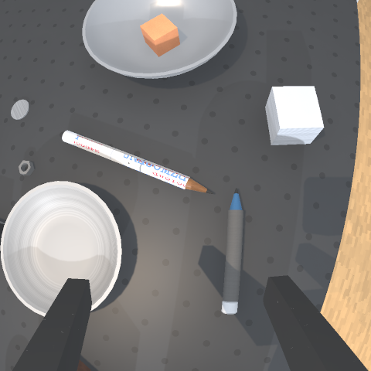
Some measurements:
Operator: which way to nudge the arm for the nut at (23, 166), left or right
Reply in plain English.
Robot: Relative to the gripper, the nut at (23, 166) is on the left.
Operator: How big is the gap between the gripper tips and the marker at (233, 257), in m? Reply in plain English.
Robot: Distance from the claw tips to the marker at (233, 257) is estimated at 0.117 m.
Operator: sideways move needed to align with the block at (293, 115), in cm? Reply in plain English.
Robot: With respect to the gripper tips, the lateral displacement of the block at (293, 115) is 9.2 cm right.
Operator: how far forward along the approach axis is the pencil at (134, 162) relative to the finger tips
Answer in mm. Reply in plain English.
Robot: In the gripper's forward direction, the gap from the tips to the pencil at (134, 162) measures 148 mm.
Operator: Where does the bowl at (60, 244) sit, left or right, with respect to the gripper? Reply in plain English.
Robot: To grasp the bowl at (60, 244), the jaws have to slide left.
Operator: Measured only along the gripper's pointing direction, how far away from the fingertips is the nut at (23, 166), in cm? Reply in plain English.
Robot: To be level with the nut at (23, 166), the gripper must still advance 17.4 cm.
